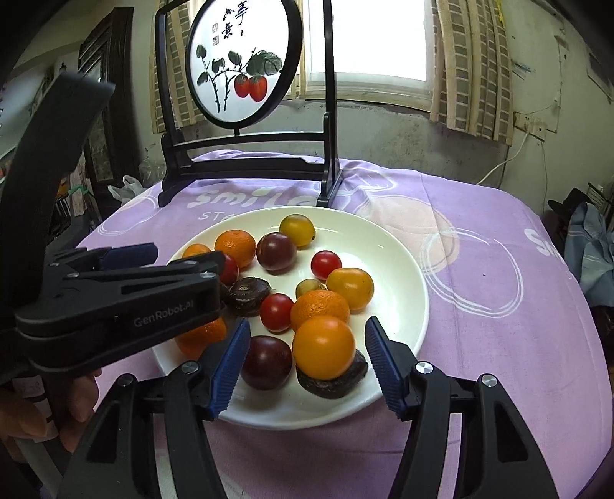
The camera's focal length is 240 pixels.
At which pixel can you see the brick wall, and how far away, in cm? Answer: Not found
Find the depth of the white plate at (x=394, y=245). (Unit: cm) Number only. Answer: 23.6
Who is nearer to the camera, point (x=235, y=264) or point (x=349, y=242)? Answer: point (x=235, y=264)
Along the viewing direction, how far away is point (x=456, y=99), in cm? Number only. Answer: 48.3
